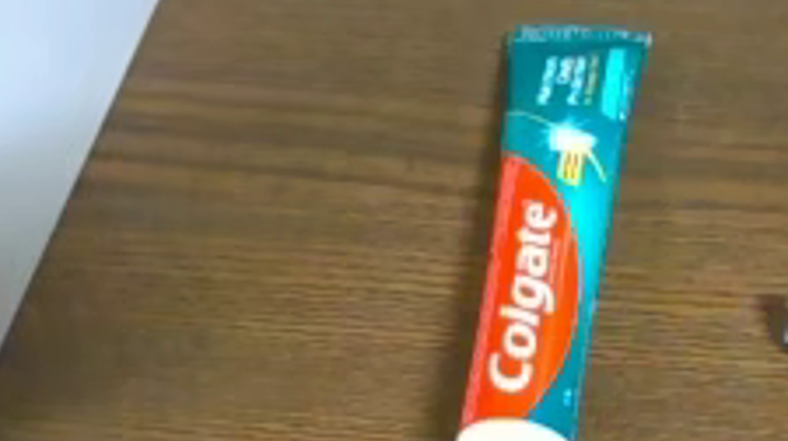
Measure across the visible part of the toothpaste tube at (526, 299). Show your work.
Real span ≈ 2.1 cm
Edge pixels: (486, 293), (593, 311)
Span in pixels = √((593 − 486)² + (311 − 293)²) = 109 px
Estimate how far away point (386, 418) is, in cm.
22.5
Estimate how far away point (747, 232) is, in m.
0.25
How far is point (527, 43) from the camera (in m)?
0.27
